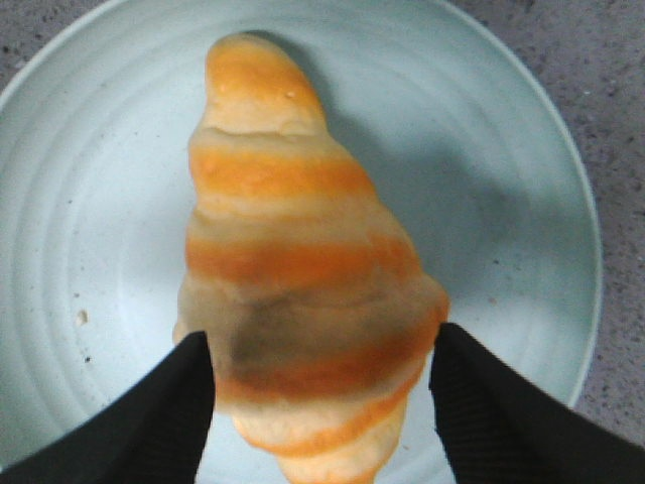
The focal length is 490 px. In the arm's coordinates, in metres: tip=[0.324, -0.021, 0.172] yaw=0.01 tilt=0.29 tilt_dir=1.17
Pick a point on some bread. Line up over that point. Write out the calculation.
Bread: at (314, 301)
Where the gripper would land: (323, 350)
Offset right in the picture ≈ -0.002 m
Offset up in the picture ≈ 0.011 m
Picture right, in the arm's axes = (cos(yaw), sin(yaw)) = (cos(0.01), sin(0.01)) = (1.000, 0.010)
Picture up, in the arm's axes = (-sin(yaw), cos(yaw)) = (-0.010, 1.000)
Move = offset right * picture right + offset up * picture up = -0.002 * (1.000, 0.010) + 0.011 * (-0.010, 1.000) = (-0.002, 0.011) m
Goal = tip + move = (0.324, -0.021) + (-0.002, 0.011) = (0.322, -0.010) m
Distance to move = sqrt((-0.002)^2 + 0.011^2) = 0.011 m
Lined up to begin with (within 0.02 m)? 0.011 < 0.02, so yes
